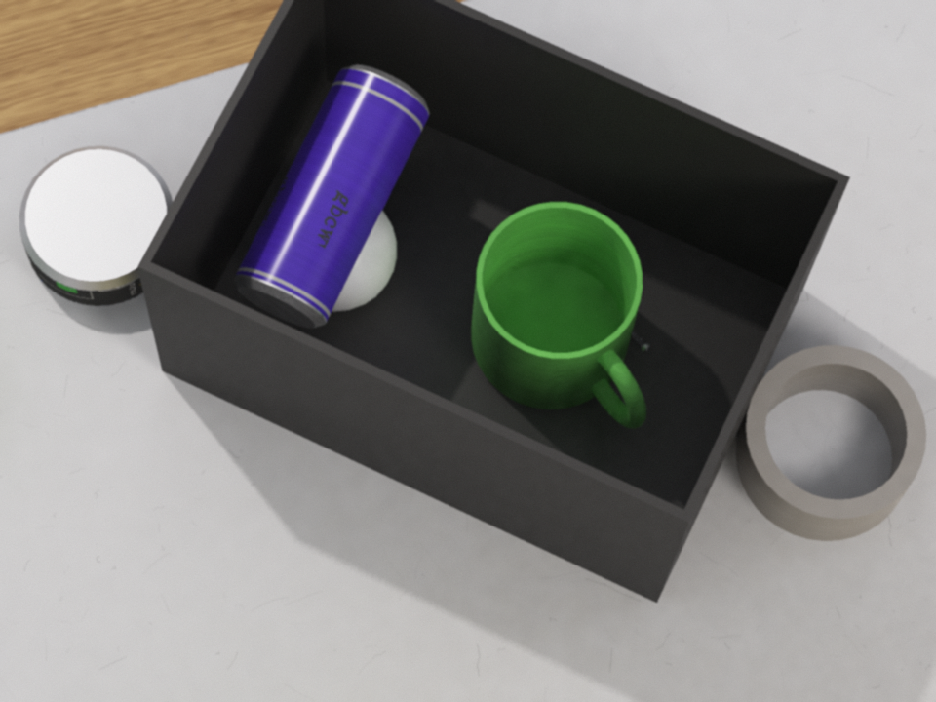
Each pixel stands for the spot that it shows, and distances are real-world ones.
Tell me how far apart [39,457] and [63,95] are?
1094 mm

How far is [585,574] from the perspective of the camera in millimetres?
1554

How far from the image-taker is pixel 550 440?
5.163 ft

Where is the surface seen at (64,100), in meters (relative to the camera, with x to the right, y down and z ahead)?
(-0.366, -0.227, 2.609)

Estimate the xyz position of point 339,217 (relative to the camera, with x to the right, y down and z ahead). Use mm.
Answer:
(-66, -69, 1487)

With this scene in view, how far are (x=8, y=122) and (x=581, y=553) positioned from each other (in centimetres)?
121.6

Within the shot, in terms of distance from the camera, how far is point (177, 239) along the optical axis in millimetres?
1457

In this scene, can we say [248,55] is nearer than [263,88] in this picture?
No

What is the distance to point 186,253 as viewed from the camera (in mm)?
1490

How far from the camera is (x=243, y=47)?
8.632 ft

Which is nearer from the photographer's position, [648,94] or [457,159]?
[648,94]

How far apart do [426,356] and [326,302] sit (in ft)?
0.372

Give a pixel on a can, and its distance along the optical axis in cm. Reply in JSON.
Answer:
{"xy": [331, 196], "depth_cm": 148.7}

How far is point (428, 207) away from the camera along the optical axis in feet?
5.297

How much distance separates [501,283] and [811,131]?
0.668ft

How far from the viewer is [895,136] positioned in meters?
1.639

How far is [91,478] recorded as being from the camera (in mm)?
1563

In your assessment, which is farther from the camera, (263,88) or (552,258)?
(552,258)
